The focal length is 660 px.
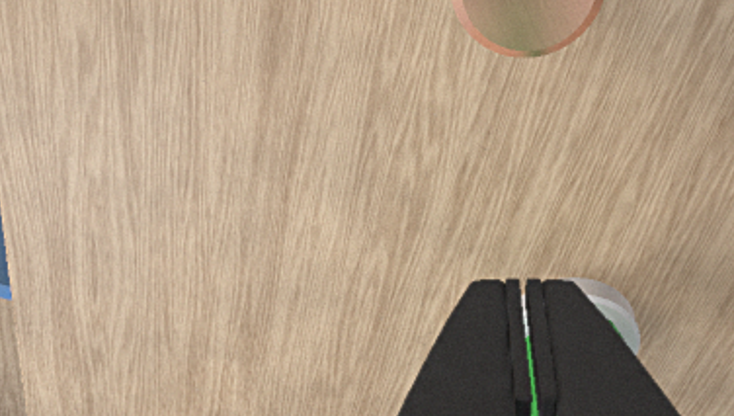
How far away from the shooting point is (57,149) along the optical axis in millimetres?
444

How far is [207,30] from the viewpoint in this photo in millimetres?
383

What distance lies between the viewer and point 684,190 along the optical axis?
39.3cm

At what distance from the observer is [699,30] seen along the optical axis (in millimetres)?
338
